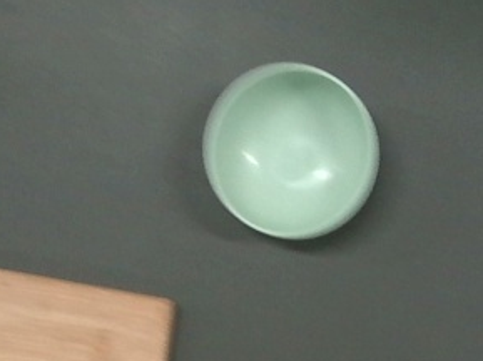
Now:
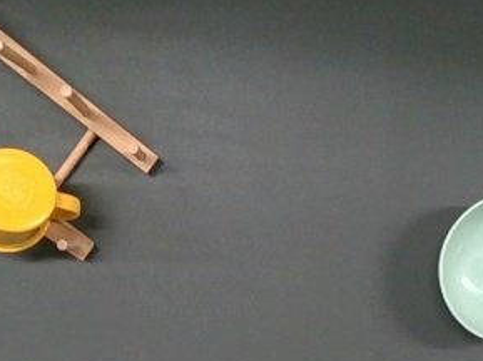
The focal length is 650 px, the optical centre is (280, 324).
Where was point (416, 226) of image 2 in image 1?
[212, 100]
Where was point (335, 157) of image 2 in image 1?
[131, 11]
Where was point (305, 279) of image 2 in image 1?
[87, 142]
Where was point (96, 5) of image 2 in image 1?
out of view
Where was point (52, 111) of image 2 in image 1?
out of view
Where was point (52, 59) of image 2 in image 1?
out of view
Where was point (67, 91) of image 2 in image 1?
out of view
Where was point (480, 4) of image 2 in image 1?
out of view
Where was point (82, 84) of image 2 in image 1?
out of view
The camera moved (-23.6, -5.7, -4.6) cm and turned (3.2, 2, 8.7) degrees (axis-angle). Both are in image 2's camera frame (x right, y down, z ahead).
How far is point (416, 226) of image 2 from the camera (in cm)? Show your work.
Same point in image 1: (212, 100)
Lens distortion: small
Without the rotation = (212, 100) rotated by (-3.2, -2, -8.7) degrees = (160, 153)
Shift in x = 160 − 416 = -256 px
Pixels from centre = 160 − 280 = -120 px
Depth = (focal length × move right − pixels from centre × move ahead) ÷ shift = (650 × (-23.6) − (-120) × (-4.6)) ÷ (-256) = (-15340 − 552) ÷ (-256) = -15892 ÷ (-256) = 62.1 cm
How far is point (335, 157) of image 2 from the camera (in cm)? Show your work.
Same point in image 1: (131, 11)
Lens distortion: small
Without the rotation = (131, 11) rotated by (-3.2, -2, -8.7) degrees = (68, 79)
Shift in x = 68 − 335 = -267 px
Pixels from centre = 68 − 280 = -212 px
Depth = (focal length × move right − pixels from centre × move ahead) ÷ shift = (650 × (-23.6) − (-212) × (-4.6)) ÷ (-267) = (-15340 − 975.2) ÷ (-267) = -16315.2 ÷ (-267) = 61.1 cm
